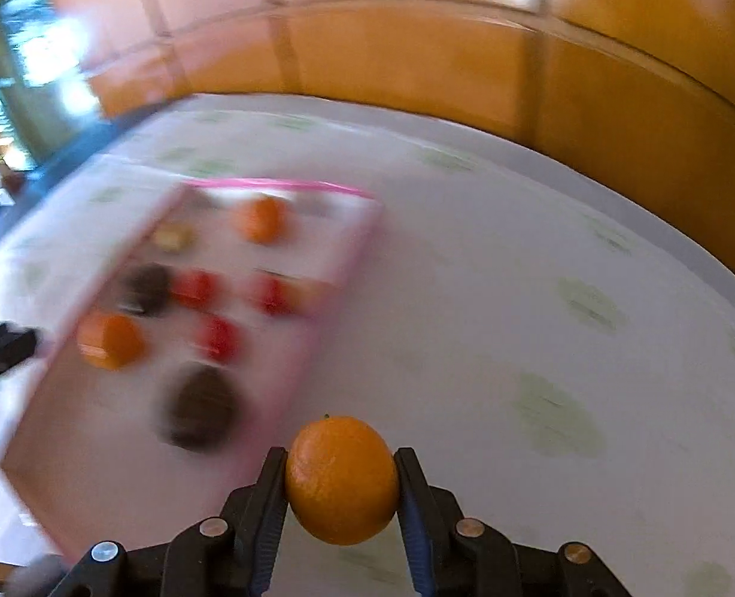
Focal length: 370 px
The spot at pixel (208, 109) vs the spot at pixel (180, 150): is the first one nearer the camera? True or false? False.
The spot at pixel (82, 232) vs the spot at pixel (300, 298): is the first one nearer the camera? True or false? False.
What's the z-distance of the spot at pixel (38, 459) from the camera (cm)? 17.0
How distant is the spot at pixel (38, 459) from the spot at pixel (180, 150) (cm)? 43.0
